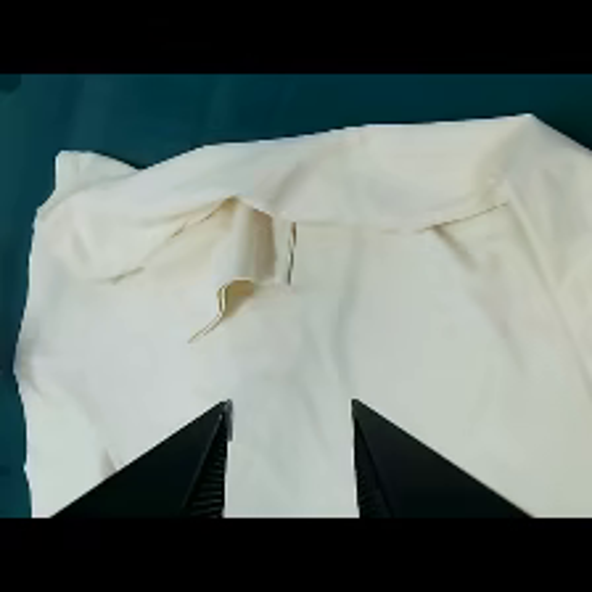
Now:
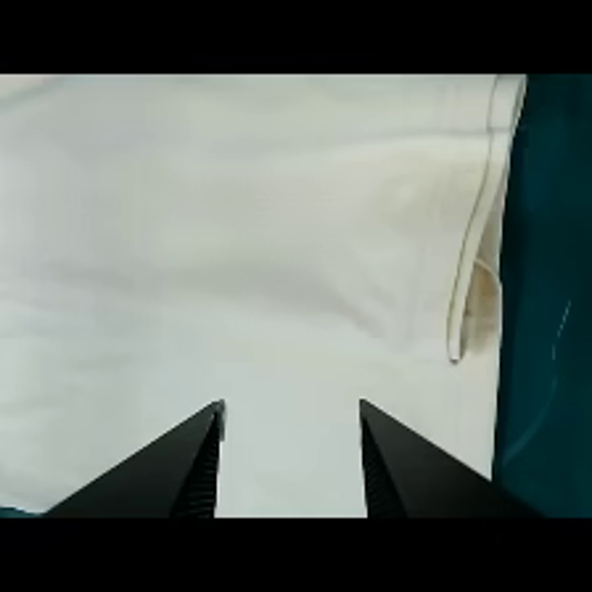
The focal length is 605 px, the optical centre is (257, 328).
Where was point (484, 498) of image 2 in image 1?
on the gripper
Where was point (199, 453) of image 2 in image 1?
on the gripper
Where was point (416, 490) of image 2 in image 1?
on the gripper
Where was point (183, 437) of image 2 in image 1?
on the gripper
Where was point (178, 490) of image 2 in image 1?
on the gripper
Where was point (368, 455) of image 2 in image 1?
on the gripper
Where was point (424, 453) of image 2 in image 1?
on the gripper
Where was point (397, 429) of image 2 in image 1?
on the gripper
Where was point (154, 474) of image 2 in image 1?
on the gripper
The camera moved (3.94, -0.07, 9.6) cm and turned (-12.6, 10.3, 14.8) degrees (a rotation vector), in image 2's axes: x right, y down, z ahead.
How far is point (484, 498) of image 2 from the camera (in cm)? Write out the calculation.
Match in image 1: it moves with the camera, so can't triangulate
Depth by eye ≈ 10.7 cm
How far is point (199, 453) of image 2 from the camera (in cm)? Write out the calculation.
Match in image 1: it moves with the camera, so can't triangulate
Depth by eye ≈ 13.8 cm
